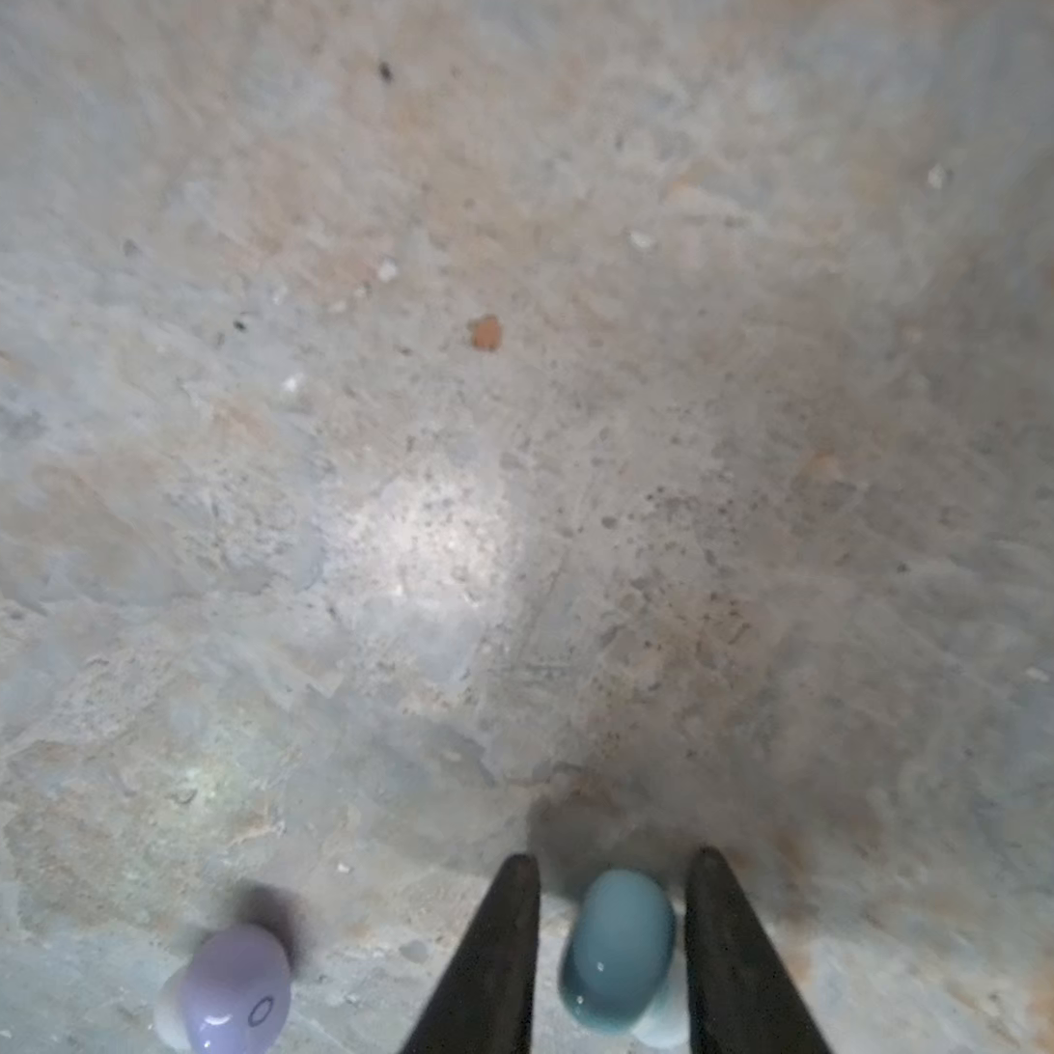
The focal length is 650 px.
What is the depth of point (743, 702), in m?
0.084
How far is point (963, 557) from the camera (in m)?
0.074
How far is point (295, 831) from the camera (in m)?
0.103
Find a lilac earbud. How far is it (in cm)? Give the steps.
Location: (232, 991)
Endpoints: (167, 989), (291, 989)
Span in the image = 291 - 167 = 124 px
Physical span ≈ 1.9 cm
Depth = focal length * physical span / span in the image = 650 * 1.9 / 124 = 10.0 cm
